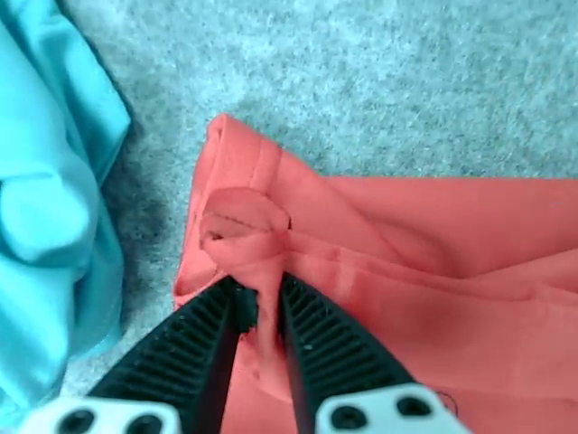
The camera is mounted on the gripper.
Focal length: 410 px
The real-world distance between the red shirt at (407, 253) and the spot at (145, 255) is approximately 3.3 inches.
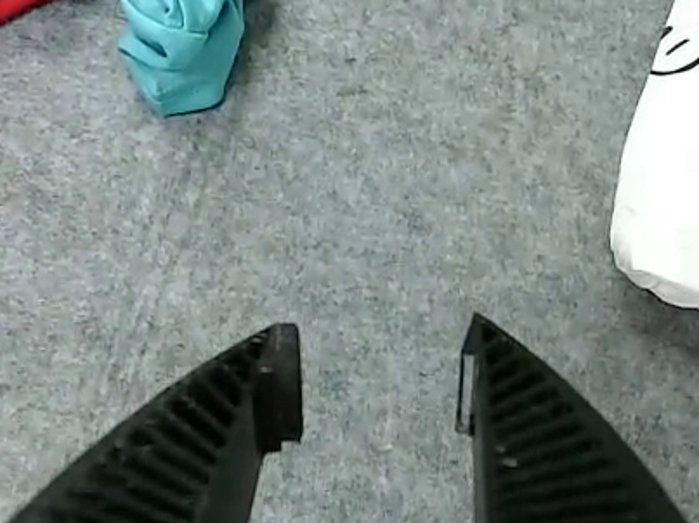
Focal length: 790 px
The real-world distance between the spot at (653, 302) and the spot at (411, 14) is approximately 5.9 inches.
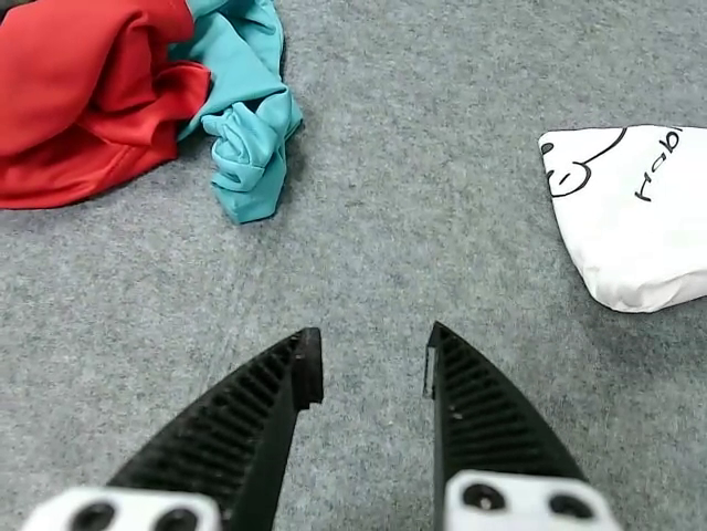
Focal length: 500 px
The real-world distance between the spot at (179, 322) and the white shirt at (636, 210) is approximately 11.2 inches.
